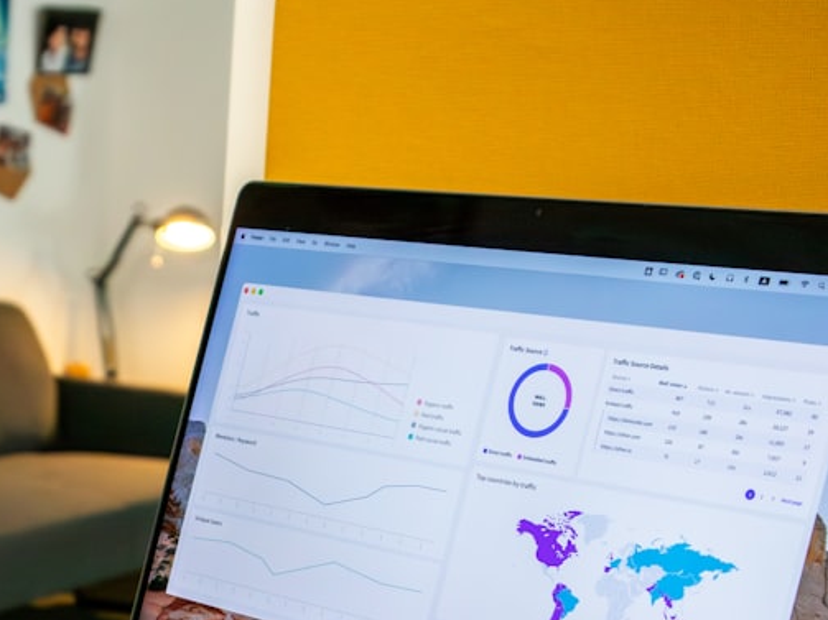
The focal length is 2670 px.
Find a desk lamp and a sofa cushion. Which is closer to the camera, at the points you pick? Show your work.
Desk lamp: pixel (167, 237), depth ≈ 498.6 cm
Sofa cushion: pixel (40, 527), depth ≈ 444.3 cm
Compare the depths: 444.3 < 498.6
Closer to the camera: sofa cushion
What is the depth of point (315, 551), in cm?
227.9
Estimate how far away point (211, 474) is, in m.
2.326
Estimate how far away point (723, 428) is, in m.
2.168
